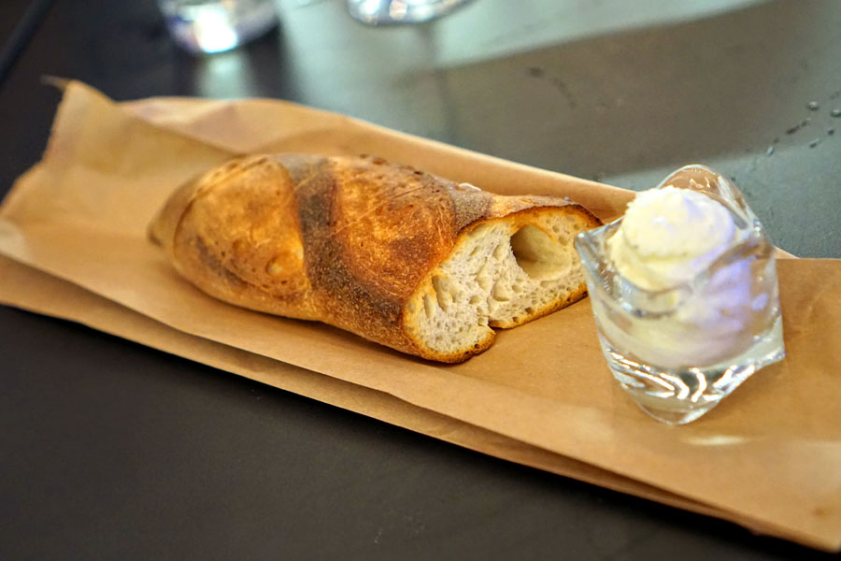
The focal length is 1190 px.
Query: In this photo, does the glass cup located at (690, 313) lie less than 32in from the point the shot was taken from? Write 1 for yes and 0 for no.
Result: 1
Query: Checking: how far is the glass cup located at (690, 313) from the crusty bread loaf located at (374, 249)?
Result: 4.6in
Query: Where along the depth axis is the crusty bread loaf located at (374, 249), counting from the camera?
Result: 15.9in
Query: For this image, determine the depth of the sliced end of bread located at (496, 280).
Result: 15.9in
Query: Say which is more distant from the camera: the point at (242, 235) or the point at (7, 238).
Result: the point at (7, 238)
